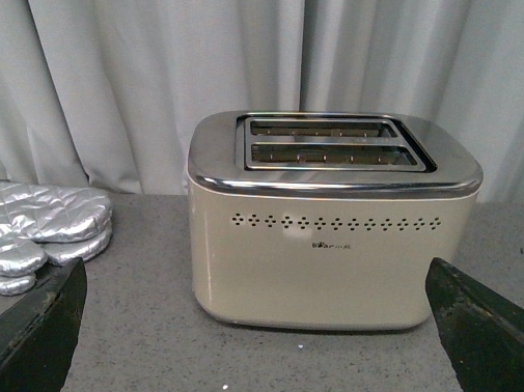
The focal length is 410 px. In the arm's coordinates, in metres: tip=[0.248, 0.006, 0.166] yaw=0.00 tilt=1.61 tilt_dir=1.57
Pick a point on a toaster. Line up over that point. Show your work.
Toaster: at (323, 215)
Where the gripper would land: below the image
Error right in the image ≈ 0.075 m
Error up in the image ≈ 0.200 m
Image right, in the arm's axes = (cos(yaw), sin(yaw)) = (cos(0.00), sin(0.00)) = (1.000, 0.000)
Image up, in the arm's axes = (-sin(yaw), cos(yaw)) = (0.000, 1.000)
Move = error right · image right + error up · image up = 0.075 · (1.000, 0.000) + 0.200 · (0.000, 1.000) = (0.075, 0.200) m
Target = tip + move = (0.248, 0.006) + (0.075, 0.200) = (0.323, 0.206) m
Length of the move = √(0.075² + 0.200²) = 0.214 m
Lined up before moving (within 0.02 m)? 0.214 ≥ 0.02, so no
